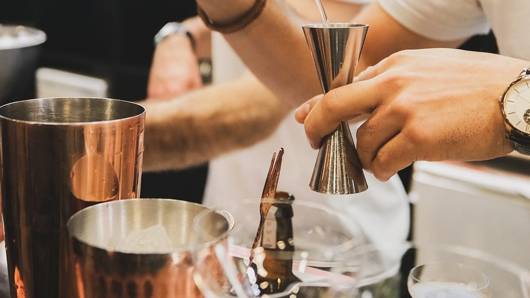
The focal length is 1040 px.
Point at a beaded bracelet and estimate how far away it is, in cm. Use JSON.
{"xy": [245, 16], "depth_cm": 90.5}
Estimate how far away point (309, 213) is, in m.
0.586
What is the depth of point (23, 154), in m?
0.558
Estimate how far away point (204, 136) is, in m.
1.084
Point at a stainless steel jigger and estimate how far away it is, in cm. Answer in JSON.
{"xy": [332, 76], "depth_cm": 65.2}
